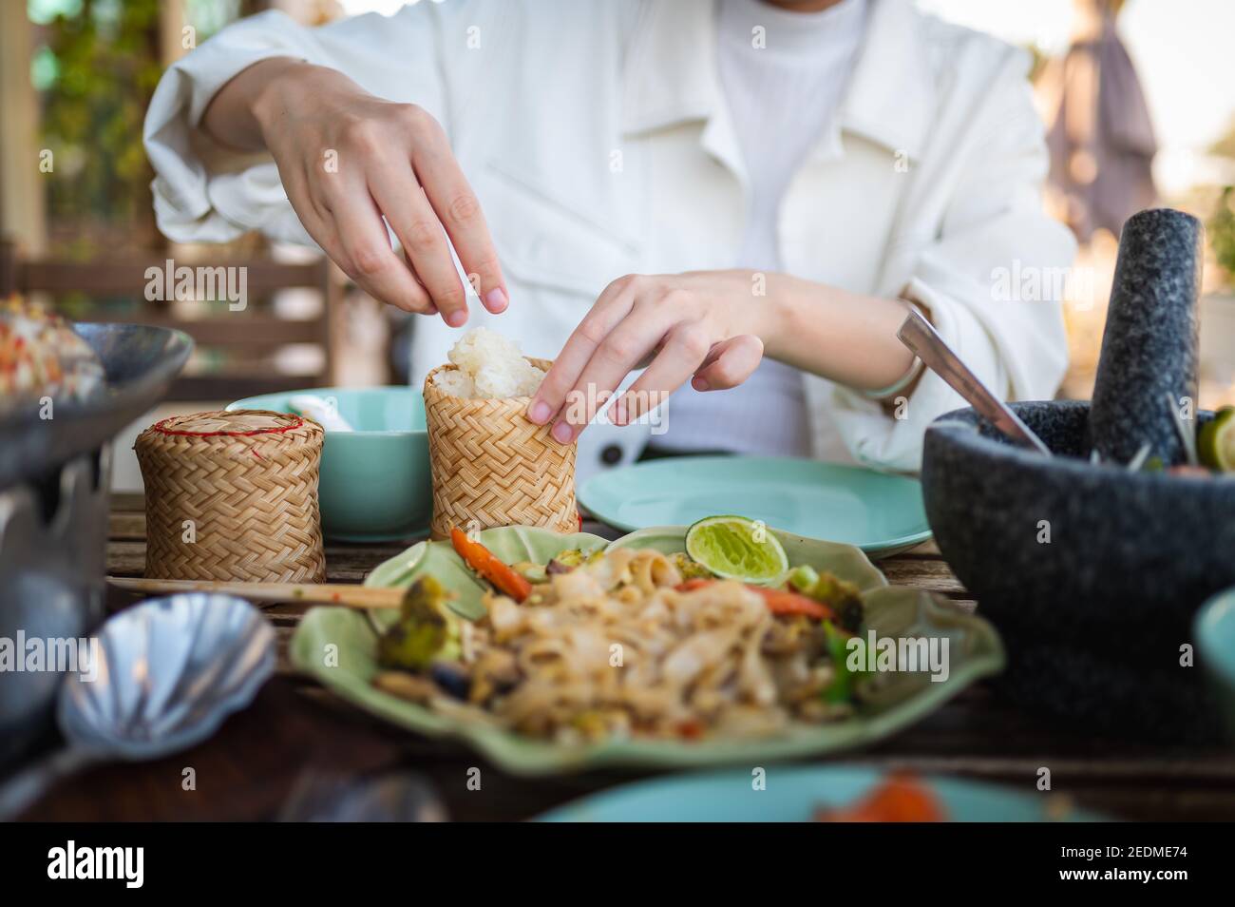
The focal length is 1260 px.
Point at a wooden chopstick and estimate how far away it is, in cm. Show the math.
Pixel: (273, 590)
Opposite edges: (107, 581), (402, 598)
Span in the image = sqrt((402 - 107)**2 + (598 - 581)**2) = 295 px
Real span ~ 14.3 cm
Distance = focal length * real span / span in the image = 1260 * 14.3 / 295 = 61.1 cm
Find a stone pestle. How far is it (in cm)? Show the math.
Pixel: (1149, 338)
Opposite edges: (1129, 460), (1168, 208)
Span in the image = sqrt((1168 - 1129)**2 + (460 - 208)**2) = 255 px
Real span ~ 12.7 cm
Distance = focal length * real span / span in the image = 1260 * 12.7 / 255 = 62.8 cm
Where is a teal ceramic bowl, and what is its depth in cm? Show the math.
Pixel: (370, 464)
Opposite edges: (336, 390), (406, 538)
Span in the image = sqrt((406 - 336)**2 + (538 - 390)**2) = 164 px
Real span ~ 10.7 cm
Distance = focal length * real span / span in the image = 1260 * 10.7 / 164 = 82.2 cm
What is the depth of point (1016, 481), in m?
0.531
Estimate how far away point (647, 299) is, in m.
0.818
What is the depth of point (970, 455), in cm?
55.0
